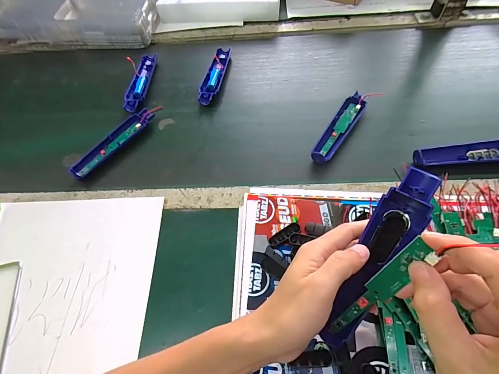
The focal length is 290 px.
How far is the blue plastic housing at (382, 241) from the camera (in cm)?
25.7
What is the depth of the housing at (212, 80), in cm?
59.9
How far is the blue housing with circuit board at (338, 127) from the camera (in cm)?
50.6
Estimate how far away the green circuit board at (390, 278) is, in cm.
24.2
